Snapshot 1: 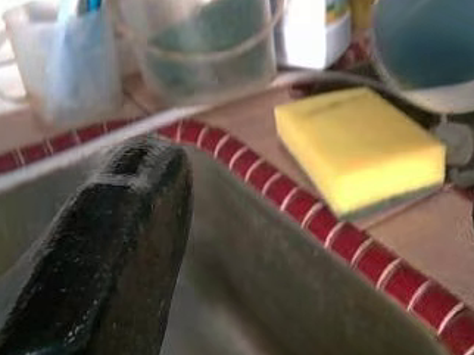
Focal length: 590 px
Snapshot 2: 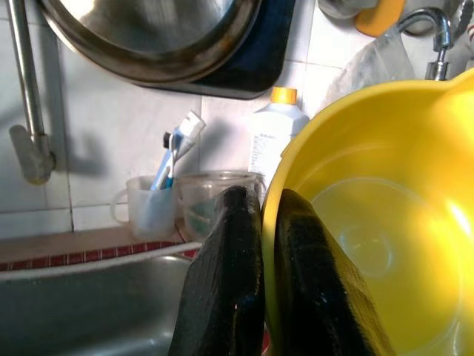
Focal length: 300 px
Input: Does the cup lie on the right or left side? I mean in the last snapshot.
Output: left
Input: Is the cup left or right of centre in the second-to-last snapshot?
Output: right
